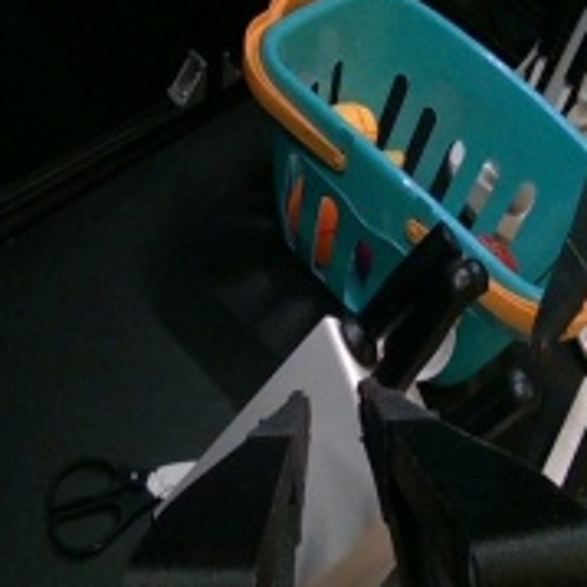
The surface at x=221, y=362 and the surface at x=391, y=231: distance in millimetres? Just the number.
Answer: 130
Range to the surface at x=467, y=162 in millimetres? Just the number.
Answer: 417
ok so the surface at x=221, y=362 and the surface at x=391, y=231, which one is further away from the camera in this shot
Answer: surface at x=221, y=362
